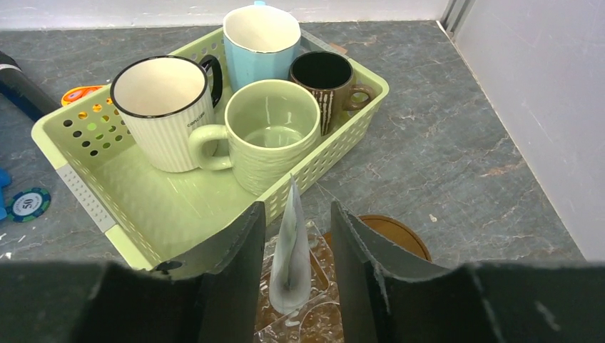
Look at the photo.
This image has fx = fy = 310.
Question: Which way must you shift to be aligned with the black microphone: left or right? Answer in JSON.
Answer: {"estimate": "left"}

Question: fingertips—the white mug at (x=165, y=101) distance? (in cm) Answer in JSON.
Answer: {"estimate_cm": 24.4}

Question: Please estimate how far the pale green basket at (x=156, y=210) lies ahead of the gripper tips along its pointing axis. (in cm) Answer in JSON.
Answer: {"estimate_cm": 9.3}

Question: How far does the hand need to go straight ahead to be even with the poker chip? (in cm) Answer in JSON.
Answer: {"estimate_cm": 9.8}

